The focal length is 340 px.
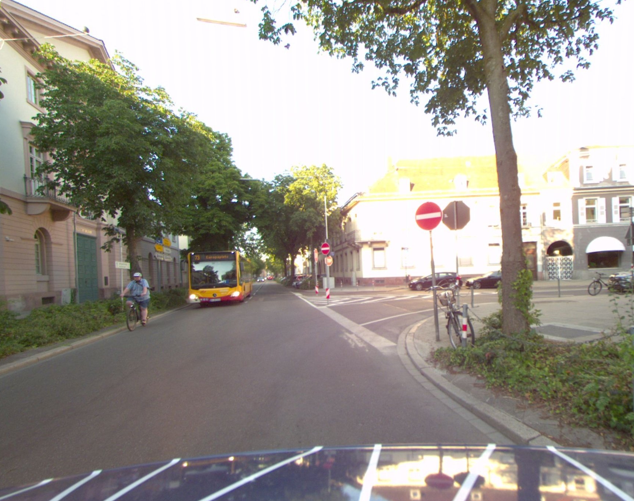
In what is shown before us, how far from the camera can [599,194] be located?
87.5 ft

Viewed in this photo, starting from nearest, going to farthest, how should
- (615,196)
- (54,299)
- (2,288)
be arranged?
(2,288), (54,299), (615,196)

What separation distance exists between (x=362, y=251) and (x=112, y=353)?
25341 mm

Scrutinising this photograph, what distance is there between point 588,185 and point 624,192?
10.7 ft

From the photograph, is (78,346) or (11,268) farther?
(11,268)

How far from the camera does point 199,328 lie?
11.9 meters

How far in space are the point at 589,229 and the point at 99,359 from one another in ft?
115

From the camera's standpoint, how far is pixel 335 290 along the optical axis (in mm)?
30711

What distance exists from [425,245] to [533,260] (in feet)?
33.0

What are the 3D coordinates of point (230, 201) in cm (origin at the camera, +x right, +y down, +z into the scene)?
(-741, -434, 3341)

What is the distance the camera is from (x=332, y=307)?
15.8 meters

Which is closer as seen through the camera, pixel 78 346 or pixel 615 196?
pixel 78 346

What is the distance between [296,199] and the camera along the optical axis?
3334 centimetres

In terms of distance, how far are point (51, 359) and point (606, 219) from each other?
36864 millimetres

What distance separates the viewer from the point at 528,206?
93.0ft

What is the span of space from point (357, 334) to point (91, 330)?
8.41 metres

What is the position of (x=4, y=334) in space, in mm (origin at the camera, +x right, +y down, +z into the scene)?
(-7670, 2192, 10019)

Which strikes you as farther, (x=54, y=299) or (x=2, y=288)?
(x=54, y=299)

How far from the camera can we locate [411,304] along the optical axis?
15699mm

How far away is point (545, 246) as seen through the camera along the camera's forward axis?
27.6m

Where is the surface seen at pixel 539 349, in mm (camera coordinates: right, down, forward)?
(3342, 1471, 4414)

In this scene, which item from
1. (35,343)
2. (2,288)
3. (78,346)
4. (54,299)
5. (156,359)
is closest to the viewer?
(156,359)

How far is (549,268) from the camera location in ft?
102
